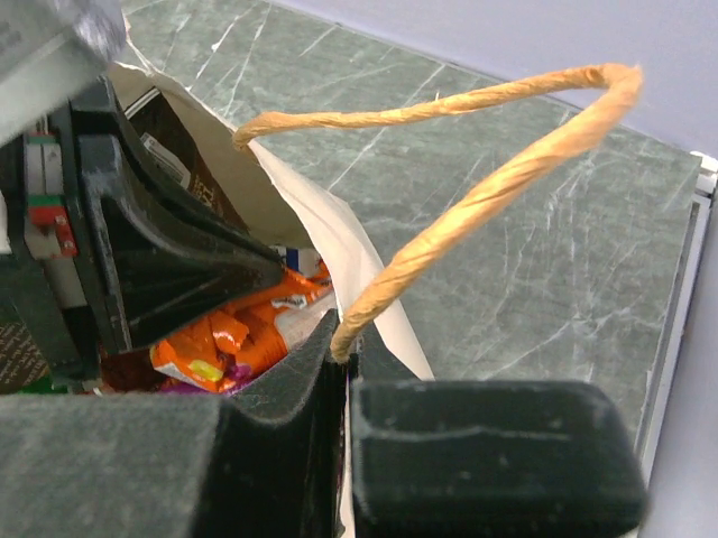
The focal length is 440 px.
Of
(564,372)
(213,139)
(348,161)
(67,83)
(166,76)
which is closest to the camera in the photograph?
(67,83)

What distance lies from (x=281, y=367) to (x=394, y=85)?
0.51m

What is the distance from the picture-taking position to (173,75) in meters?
0.54

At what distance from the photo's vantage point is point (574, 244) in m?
0.48

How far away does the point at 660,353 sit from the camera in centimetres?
45.2

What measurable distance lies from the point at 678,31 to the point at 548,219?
20.6 centimetres

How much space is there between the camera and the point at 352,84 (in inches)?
21.24

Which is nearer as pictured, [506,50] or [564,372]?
[564,372]

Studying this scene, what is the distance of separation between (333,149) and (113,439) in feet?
1.65

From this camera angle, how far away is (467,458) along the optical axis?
0.101ft

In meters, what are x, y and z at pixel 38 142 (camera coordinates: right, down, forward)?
(-0.093, -0.035, 0.124)

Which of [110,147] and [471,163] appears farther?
[471,163]

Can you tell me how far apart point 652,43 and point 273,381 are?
51.5 centimetres

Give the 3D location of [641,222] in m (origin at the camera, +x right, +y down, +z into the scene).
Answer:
(0.306, -0.048, 0.489)

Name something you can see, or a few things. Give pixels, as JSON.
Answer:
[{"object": "twisted handle", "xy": [494, 193]}]

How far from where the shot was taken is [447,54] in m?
0.55

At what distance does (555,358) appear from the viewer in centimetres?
44.5

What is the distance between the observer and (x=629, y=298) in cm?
46.3
